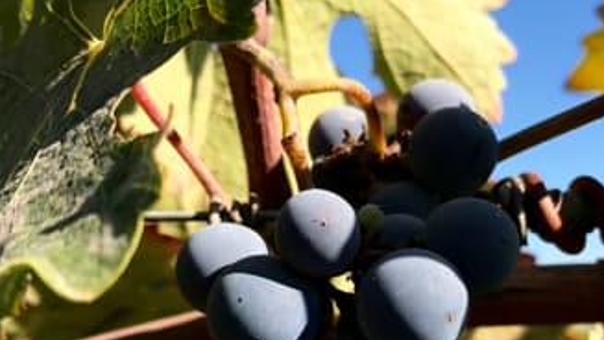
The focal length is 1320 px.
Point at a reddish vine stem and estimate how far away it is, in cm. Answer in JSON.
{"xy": [257, 119], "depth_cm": 16.3}
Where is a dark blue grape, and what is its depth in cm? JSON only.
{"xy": [265, 313], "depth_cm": 13.7}
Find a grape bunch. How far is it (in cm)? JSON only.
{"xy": [364, 242], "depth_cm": 14.8}
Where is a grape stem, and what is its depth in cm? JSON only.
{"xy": [314, 87], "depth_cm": 14.8}
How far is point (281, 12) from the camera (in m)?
0.226
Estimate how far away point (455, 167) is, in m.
0.155
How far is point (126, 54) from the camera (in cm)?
13.3
